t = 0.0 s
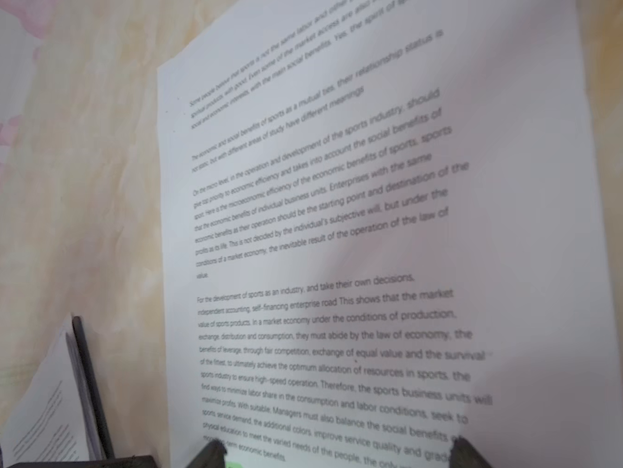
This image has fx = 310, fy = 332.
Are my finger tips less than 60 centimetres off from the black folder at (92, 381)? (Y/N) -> Y.
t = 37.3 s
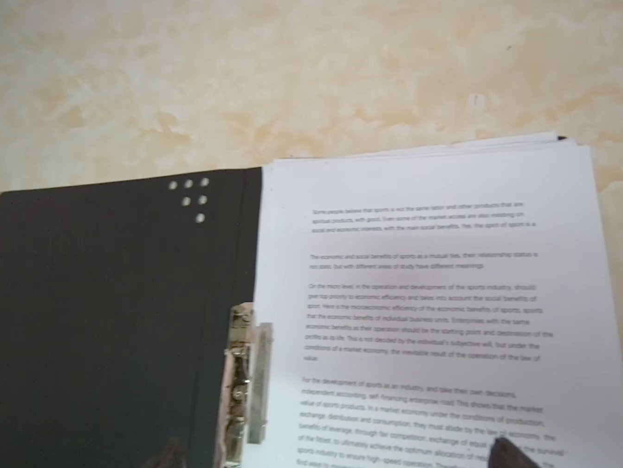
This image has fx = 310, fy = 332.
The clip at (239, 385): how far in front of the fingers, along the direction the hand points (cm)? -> In the pointing direction, the distance still to close between the jaws and the clip at (239, 385) is 9.3 centimetres.
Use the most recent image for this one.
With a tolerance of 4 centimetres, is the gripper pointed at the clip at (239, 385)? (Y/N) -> N.
